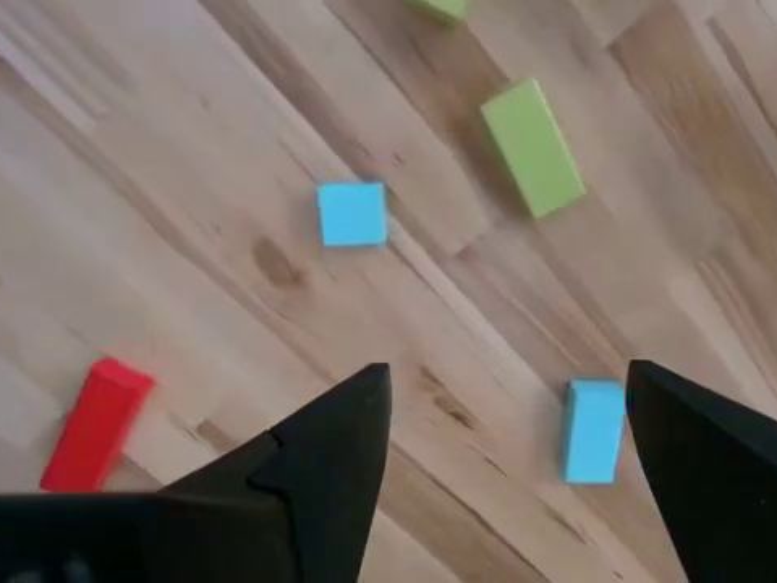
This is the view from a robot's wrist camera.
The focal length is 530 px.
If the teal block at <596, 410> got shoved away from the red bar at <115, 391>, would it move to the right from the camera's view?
yes
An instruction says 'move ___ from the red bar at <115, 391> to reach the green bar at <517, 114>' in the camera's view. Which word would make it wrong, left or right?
left
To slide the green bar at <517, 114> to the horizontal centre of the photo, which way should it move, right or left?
left
